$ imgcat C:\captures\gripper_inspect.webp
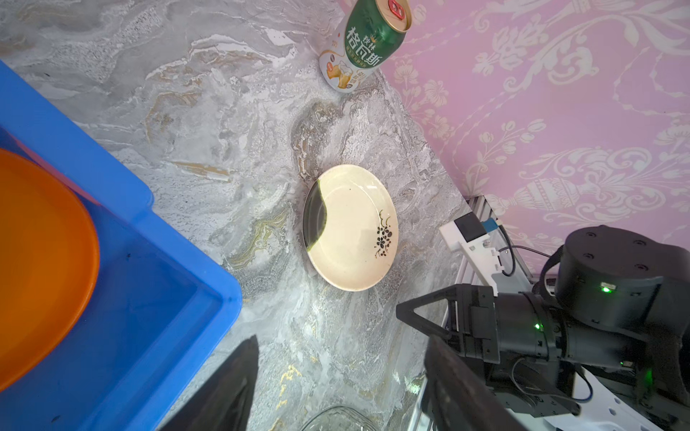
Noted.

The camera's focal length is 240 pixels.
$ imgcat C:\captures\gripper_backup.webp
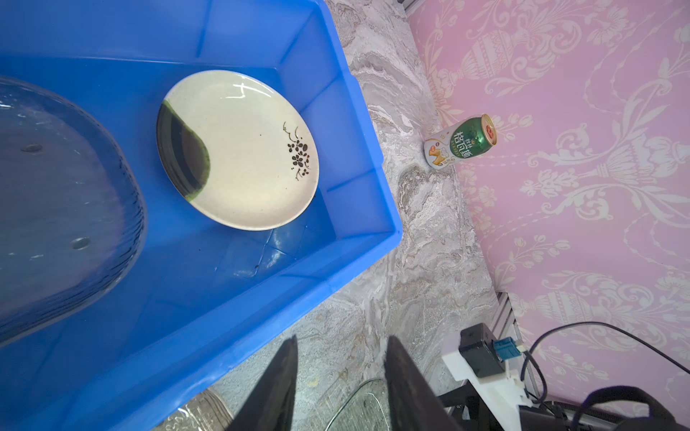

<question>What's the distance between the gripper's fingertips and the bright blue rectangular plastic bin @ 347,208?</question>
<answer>Around 19.8 centimeters, I'd say.</answer>
